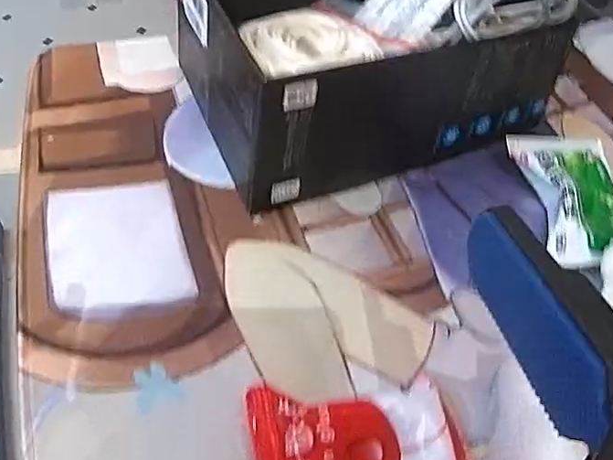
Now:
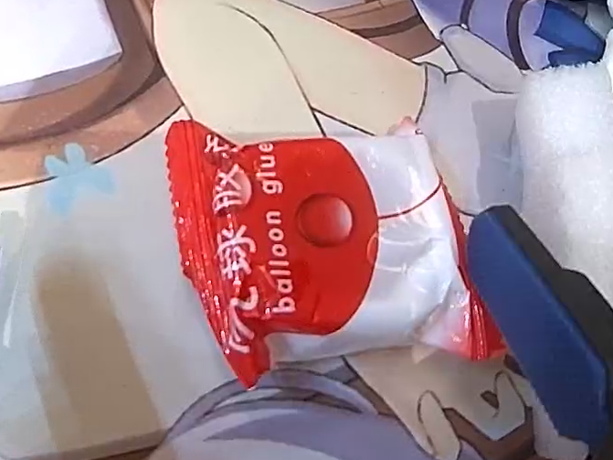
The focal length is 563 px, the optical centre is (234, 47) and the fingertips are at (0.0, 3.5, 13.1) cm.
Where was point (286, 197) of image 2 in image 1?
[338, 442]
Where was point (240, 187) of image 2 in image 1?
[306, 437]
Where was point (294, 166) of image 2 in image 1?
[343, 421]
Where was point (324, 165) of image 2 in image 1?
[364, 418]
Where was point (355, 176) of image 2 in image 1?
[385, 423]
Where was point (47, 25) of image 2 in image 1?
[137, 259]
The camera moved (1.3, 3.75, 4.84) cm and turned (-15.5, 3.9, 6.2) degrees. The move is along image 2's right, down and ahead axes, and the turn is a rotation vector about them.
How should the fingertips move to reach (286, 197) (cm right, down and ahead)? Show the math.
In image 1: (338, 442)
Lens distortion: too large to triangulate
Depth by eye ≈ 10.9 cm
Right of the camera = (x - centre x) * depth / focal length = (286 - 234) * 10.9 / 563 = 1.0 cm
Down from the camera = (y - centre y) * depth / focal length = (197 - 47) * 10.9 / 563 = 2.9 cm
From the fingertips = (right, down, depth) - fingertips = (1.0, 2.9, 10.9) - (0.0, 3.5, 13.1) = (1.0, -0.6, -2.2) cm
Is that point where the fingertips would close? maybe
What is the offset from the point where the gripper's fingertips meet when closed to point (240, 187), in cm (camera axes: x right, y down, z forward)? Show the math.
In image 1: (306, 437)
Lens distortion: too large to triangulate
Depth by eye ≈ 11.1 cm
Right of the camera = (x - centre x) * depth / focal length = (240 - 234) * 11.1 / 563 = 0.1 cm
Down from the camera = (y - centre y) * depth / focal length = (187 - 47) * 11.1 / 563 = 2.8 cm
From the fingertips = (right, down, depth) - fingertips = (0.1, 2.8, 11.1) - (0.0, 3.5, 13.1) = (0.1, -0.7, -2.0) cm
Is that point where the fingertips would close? maybe
